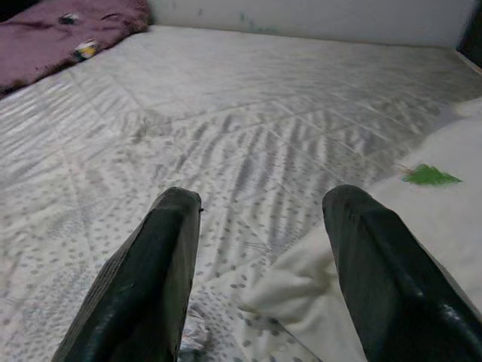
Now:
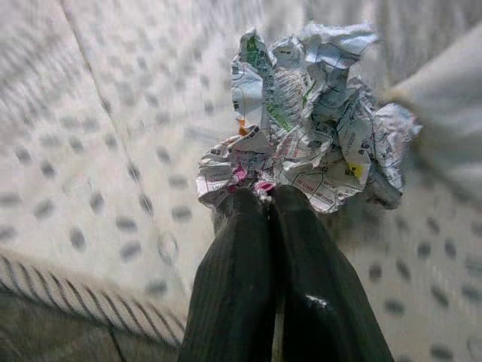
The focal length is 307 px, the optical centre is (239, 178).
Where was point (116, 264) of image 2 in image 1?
out of view
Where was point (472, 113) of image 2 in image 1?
[277, 308]
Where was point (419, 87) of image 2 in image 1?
[251, 298]
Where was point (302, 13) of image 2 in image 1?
[226, 227]
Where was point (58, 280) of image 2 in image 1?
out of view
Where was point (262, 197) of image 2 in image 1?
out of view
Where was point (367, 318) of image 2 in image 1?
on the gripper
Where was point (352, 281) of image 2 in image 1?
on the gripper
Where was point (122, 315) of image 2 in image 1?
out of view
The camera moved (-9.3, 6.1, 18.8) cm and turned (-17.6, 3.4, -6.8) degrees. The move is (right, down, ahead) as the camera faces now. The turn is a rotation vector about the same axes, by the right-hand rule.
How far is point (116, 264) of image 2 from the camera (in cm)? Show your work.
In image 1: out of view, so can't triangulate
Depth by eye ≈ 11.7 cm
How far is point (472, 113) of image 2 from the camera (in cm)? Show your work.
In image 1: (277, 308)
Lens distortion: small
With the camera's turn undone = (277, 308) rotated by (17.6, -3.4, 6.8) degrees = (247, 209)
Shift in x = 247 - 472 = -225 px
Pixels from centre = 247 - 239 = 8 px
Depth = (focal length · move right - pixels from centre · move ahead) / shift = (307 · (-9.3) - 8 · 18.8) / (-225) = (-2855.1 - 150.4) / (-225) = -3005.5 / (-225) = 13.4 cm
